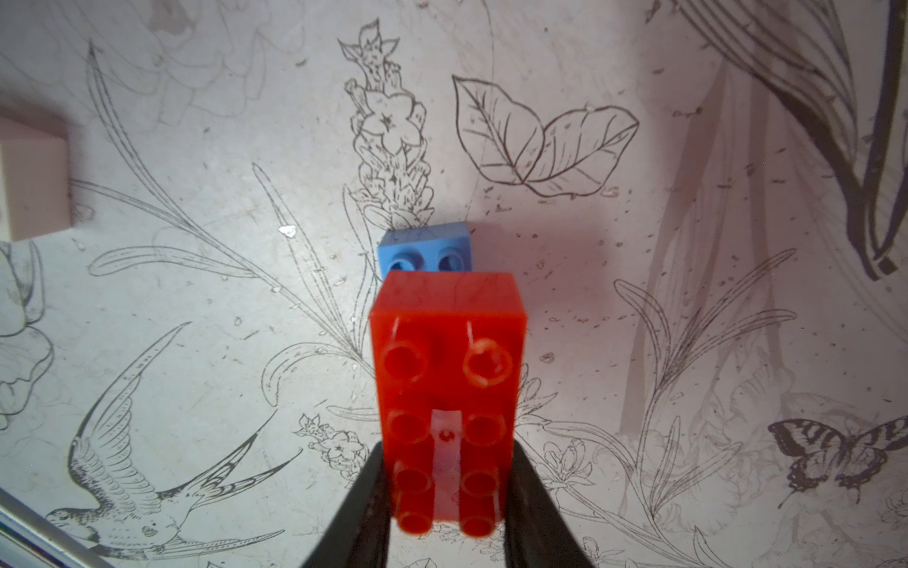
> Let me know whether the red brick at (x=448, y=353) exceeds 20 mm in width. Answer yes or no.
yes
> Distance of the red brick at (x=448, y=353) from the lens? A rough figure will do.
I'd say 7 cm.
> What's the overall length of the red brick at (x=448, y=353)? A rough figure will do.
Roughly 6 cm at its longest.
